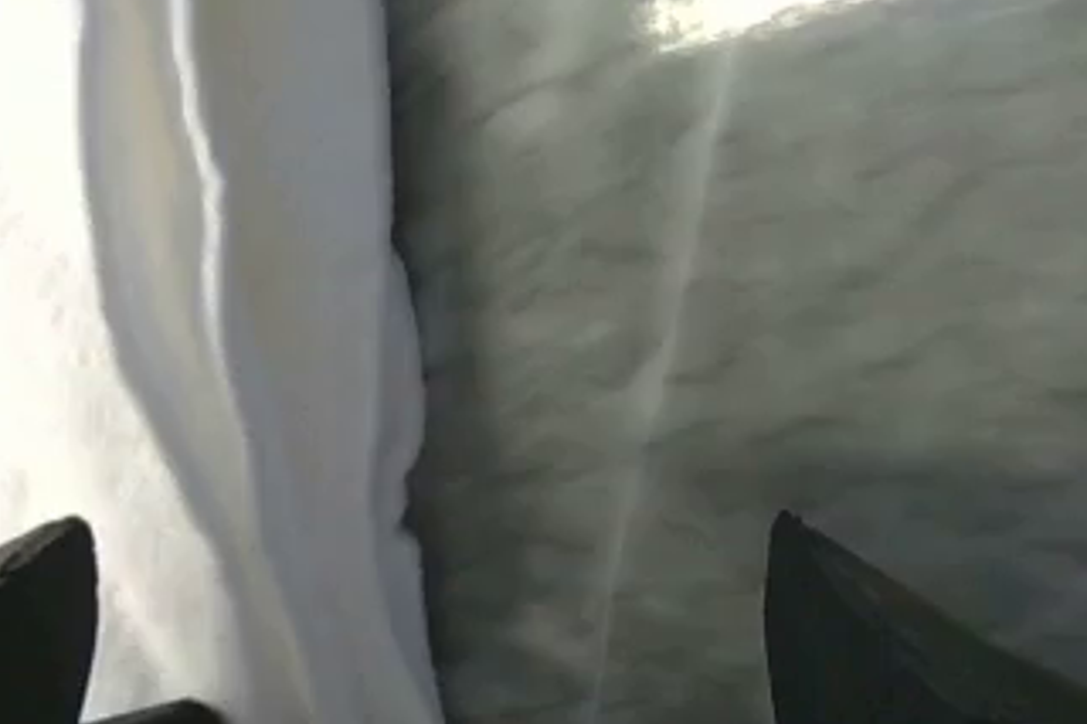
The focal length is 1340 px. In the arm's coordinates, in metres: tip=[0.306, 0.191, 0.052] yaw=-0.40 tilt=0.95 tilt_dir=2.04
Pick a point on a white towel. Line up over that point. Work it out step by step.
White towel: pixel (5, 246)
Where the gripper would land: (663, 466)
Gap right in the picture ≈ -0.120 m
Gap up in the picture ≈ 0.016 m
Picture right, in the arm's axes = (cos(yaw), sin(yaw)) = (cos(-0.40), sin(-0.40)) = (0.921, -0.389)
Picture up, in the arm's axes = (-sin(yaw), cos(yaw)) = (0.389, 0.921)
Move = gap right × picture right + gap up × picture up = -0.120 × (0.921, -0.389) + 0.016 × (0.389, 0.921) = (-0.104, 0.061) m
New position = tip + move = (0.306, 0.191) + (-0.104, 0.061) = (0.202, 0.252) m
Length of the move = √((-0.104)² + 0.061²) = 0.121 m
Lined up to begin with (within 0.02 m)? 0.121 ≥ 0.02, so no
